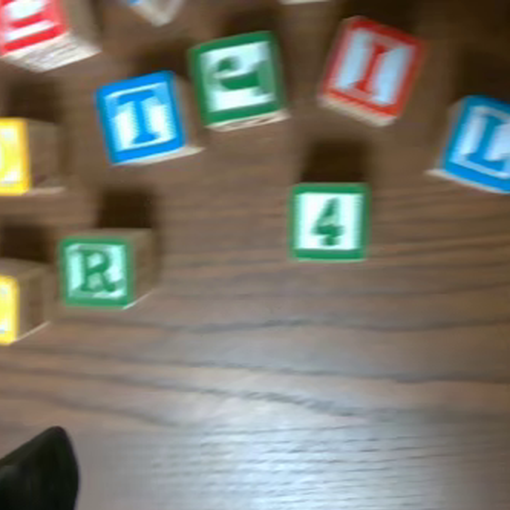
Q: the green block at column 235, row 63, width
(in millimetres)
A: Something like 33 mm.
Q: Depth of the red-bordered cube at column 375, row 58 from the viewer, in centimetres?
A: About 18.3 cm.
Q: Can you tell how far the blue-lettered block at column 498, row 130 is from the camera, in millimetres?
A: Roughly 184 mm.
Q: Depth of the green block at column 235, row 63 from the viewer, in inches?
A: I'd estimate 7.4 in.
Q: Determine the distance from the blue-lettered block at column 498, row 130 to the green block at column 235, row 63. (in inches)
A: 4.0 in or so.
